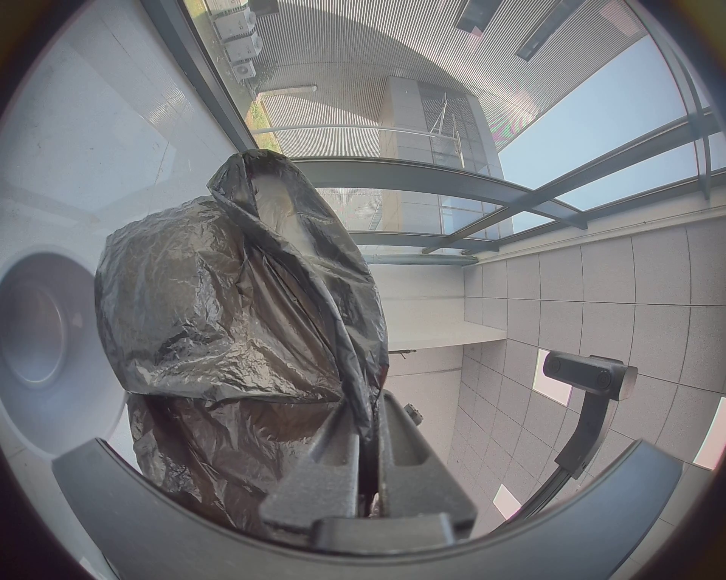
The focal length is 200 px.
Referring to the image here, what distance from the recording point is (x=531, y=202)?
1.146m

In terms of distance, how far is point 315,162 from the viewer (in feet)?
3.249

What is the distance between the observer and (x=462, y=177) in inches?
41.86

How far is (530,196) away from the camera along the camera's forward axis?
3.736ft

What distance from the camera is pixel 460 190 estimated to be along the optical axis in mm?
1073

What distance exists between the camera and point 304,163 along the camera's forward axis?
0.987 m
